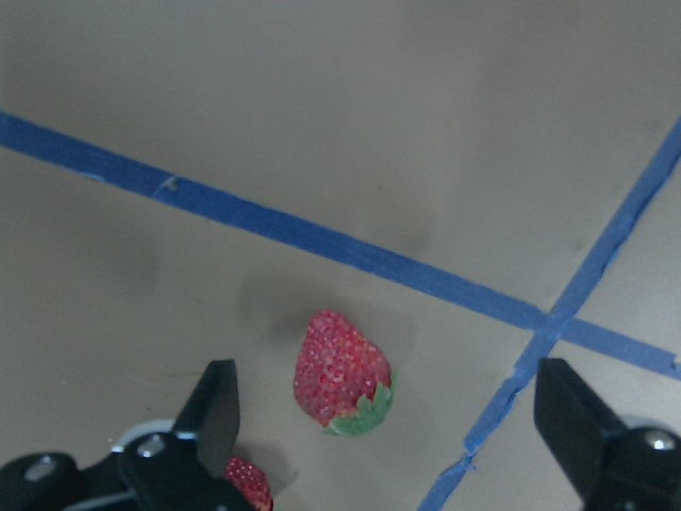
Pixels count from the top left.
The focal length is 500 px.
Query: Looking at the picture, what's the actual width of the strawberry at pixel (342,382)? [inches]
Result: 1.3 inches.
Query: please estimate depth for the strawberry at pixel (342,382)
[inches]
Result: 5.8 inches.
